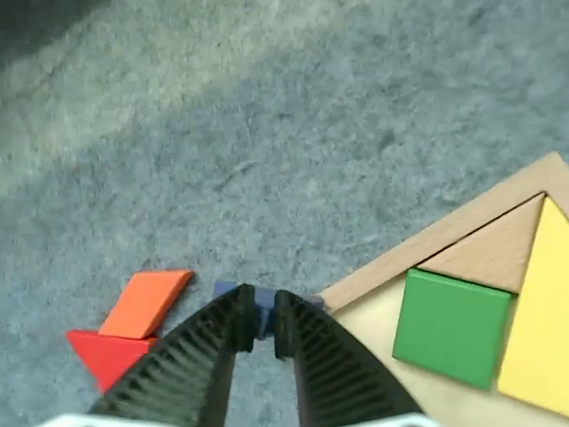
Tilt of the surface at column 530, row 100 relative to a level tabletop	0°
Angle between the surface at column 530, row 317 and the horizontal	1°
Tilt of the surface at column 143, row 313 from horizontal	0°
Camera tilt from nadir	27°
